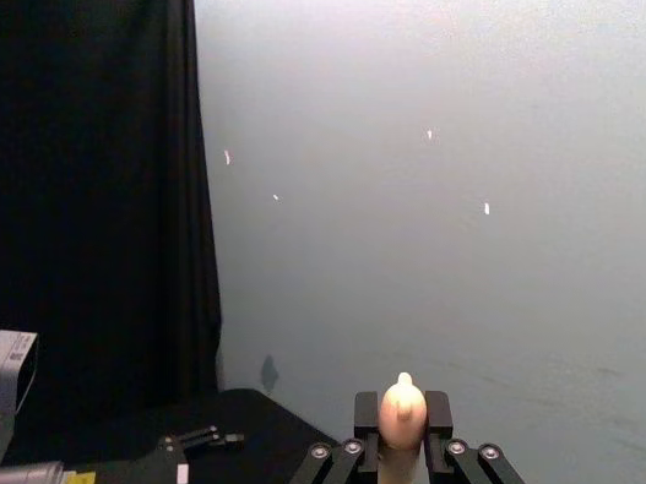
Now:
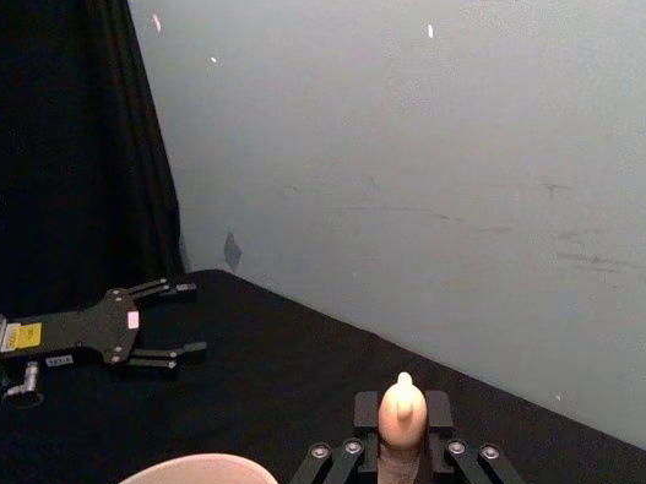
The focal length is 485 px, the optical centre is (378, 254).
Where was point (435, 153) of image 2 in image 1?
[486, 319]
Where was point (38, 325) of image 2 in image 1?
[92, 474]
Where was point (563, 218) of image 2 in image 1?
[616, 404]
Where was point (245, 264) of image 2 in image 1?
[281, 389]
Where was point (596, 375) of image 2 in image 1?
out of view
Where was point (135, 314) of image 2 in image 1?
[185, 467]
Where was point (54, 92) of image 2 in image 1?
[126, 211]
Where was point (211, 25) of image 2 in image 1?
[277, 168]
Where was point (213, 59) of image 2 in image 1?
[276, 197]
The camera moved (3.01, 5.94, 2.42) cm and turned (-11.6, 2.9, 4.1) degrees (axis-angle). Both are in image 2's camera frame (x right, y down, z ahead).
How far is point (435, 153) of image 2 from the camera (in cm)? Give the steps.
Same point in image 1: (486, 319)
Lens distortion: small
Corrected for the turn = (486, 319) rotated by (11.6, -2.9, -4.1) degrees = (461, 213)
Disparity in y = 213 − 153 = 60 px
Pixels from centre = 213 − 254 = -41 px
Depth = (focal length × move down − pixels from centre × move ahead) / disparity = (485 × 5.94 − (-41) × 2.42) / 60 = (2880.9 − (-99.22)) / 60 = 2980.12 / 60 = 49.7 cm
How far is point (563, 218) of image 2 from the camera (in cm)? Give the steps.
Same point in image 1: (616, 404)
Lens distortion: small
Corrected for the turn = (616, 404) rotated by (11.6, -2.9, -4.1) degrees = (584, 284)
Disparity in y = 284 − 218 = 66 px
Pixels from centre = 284 − 254 = 30 px
Depth = (focal length × move down − pixels from centre × move ahead) / disparity = (485 × 5.94 − 30 × 2.42) / 66 = (2880.9 − 72.6) / 66 = 2808.3 / 66 = 42.6 cm
